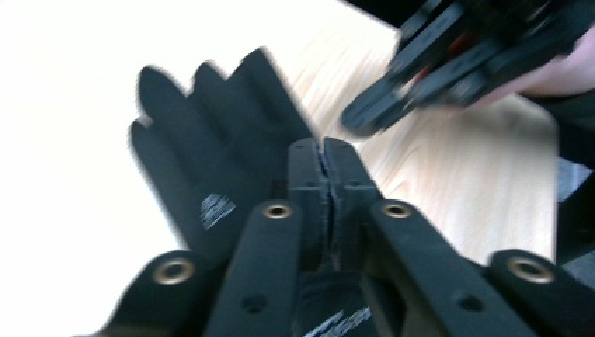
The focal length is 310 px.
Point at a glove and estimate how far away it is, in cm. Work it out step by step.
Pixel: (211, 143)
Edges: (154, 183), (290, 102)
Apparent span = √((290 − 154)² + (183 − 102)²) = 158 px
Physical span ≈ 10.5 cm
Distance = focal length × physical span ÷ apparent span = 310 × 10.5 ÷ 158 = 20.6 cm
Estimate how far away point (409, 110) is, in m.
0.187
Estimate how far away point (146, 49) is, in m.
0.241
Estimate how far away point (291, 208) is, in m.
0.076
